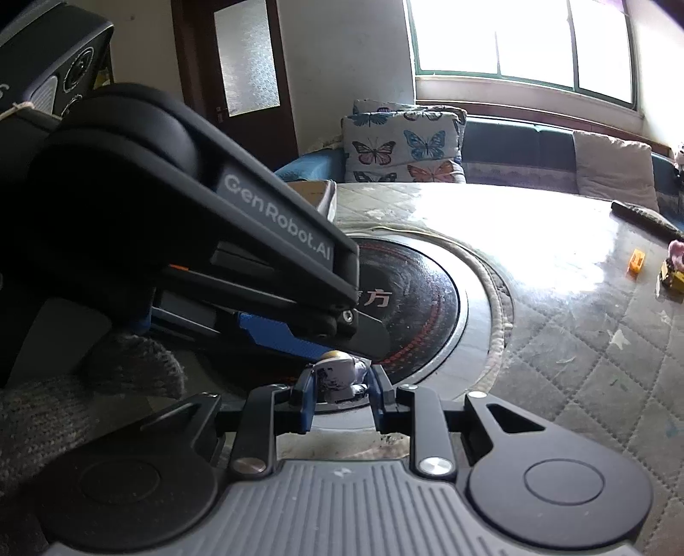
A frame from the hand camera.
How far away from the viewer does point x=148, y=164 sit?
4.2 cm
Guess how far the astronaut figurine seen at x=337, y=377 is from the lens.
12.7 cm
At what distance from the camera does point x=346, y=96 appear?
167.8 cm
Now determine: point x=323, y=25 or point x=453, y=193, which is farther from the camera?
point x=323, y=25
